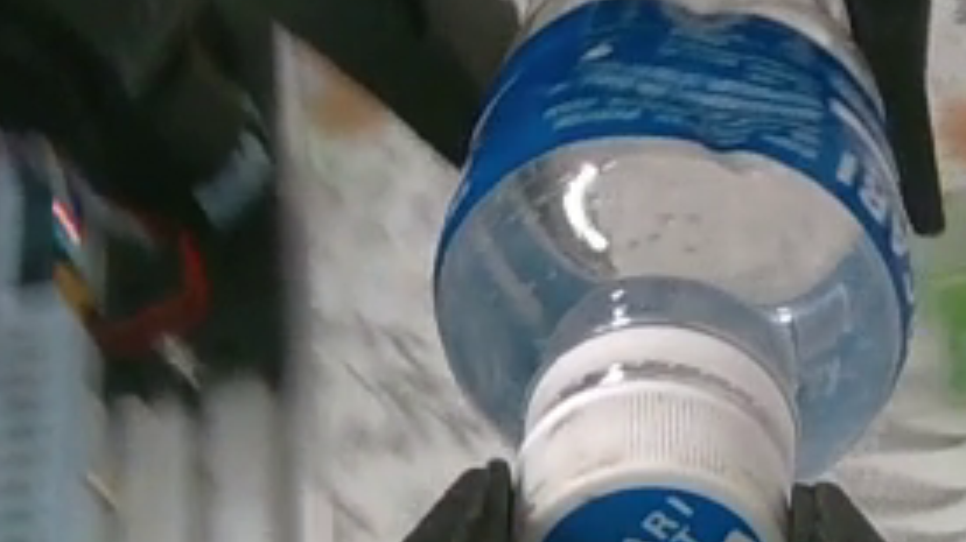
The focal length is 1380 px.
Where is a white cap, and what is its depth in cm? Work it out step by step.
Position in the image: (656, 442)
Edge pixels: (523, 494), (785, 512)
Span in the image = √((785 - 523)² + (512 - 494)²) = 263 px
Physical span ≈ 2.6 cm
Distance from the camera = focal length × physical span / span in the image = 1380 × 2.6 / 263 = 13.6 cm
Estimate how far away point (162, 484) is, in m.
0.47
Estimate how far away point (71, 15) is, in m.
0.41
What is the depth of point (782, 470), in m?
0.14
